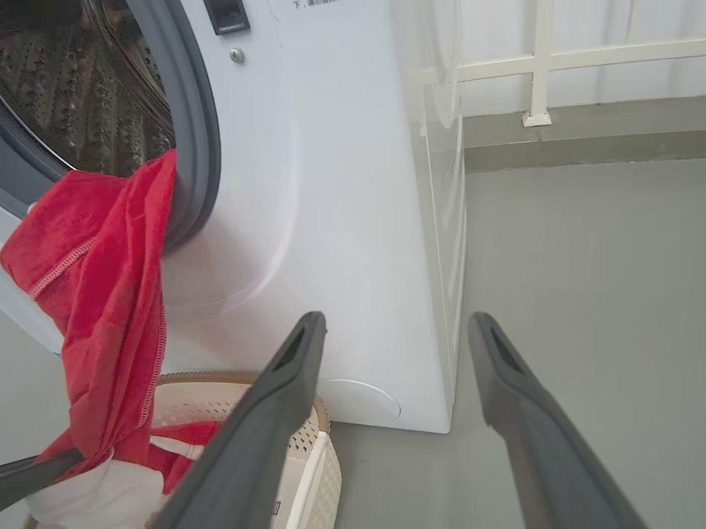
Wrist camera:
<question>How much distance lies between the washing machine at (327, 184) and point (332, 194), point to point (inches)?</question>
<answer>0.3</answer>
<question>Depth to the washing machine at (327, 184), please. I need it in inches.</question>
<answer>9.8</answer>
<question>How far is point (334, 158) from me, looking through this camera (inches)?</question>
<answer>9.3</answer>
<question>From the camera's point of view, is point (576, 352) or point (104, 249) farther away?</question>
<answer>point (576, 352)</answer>
